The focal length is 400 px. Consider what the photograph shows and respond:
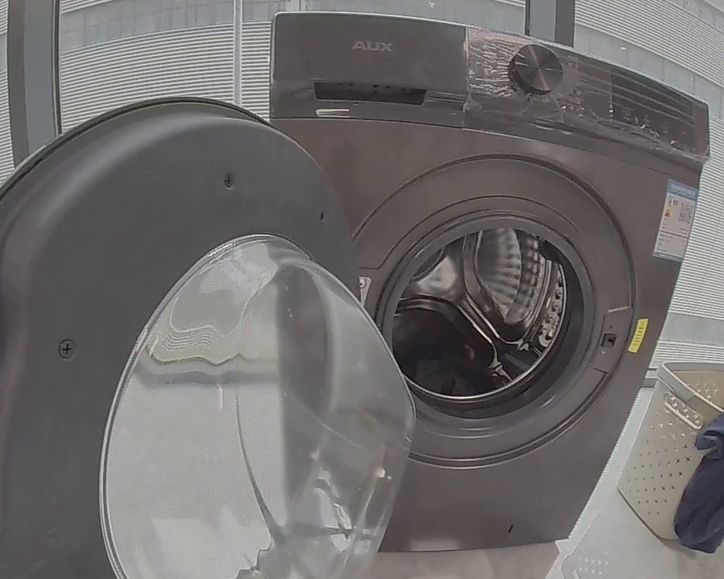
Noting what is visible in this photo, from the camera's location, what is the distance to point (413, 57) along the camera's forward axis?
428 mm

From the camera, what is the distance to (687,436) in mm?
669

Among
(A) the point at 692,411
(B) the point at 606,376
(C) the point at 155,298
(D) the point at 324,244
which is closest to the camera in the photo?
(C) the point at 155,298

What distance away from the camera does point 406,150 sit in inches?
18.14

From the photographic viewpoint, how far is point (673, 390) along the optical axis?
0.72 metres

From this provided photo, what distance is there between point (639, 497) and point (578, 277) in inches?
26.43

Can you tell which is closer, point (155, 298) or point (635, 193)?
point (155, 298)

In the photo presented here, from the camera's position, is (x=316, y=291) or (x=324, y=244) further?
(x=324, y=244)

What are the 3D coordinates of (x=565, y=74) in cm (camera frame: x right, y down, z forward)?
(24.0, -26.7, 44.4)

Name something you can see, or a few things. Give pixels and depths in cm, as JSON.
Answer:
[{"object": "open door", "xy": [99, 371], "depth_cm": 14.8}]

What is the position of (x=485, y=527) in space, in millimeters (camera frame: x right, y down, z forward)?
(240, 430, 639)

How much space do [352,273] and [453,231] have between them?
147 millimetres

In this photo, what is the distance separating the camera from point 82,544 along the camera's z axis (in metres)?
0.13

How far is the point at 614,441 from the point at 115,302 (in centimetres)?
75.9

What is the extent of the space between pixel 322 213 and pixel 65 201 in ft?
0.75

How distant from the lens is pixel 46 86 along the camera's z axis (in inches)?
38.12

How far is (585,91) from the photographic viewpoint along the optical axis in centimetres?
44.8

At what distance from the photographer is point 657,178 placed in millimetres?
485
